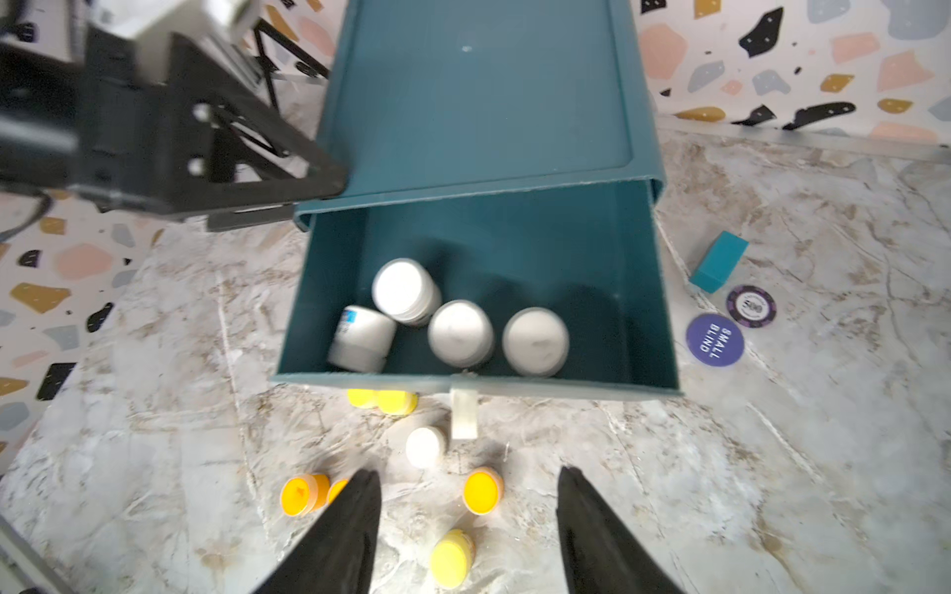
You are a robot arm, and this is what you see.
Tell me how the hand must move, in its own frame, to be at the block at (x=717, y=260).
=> Right: 238 mm, down: 28 mm, forward: 241 mm.
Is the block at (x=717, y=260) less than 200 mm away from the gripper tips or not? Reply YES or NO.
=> NO.
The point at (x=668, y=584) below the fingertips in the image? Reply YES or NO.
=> YES.
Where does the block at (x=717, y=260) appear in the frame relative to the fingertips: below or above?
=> Above.
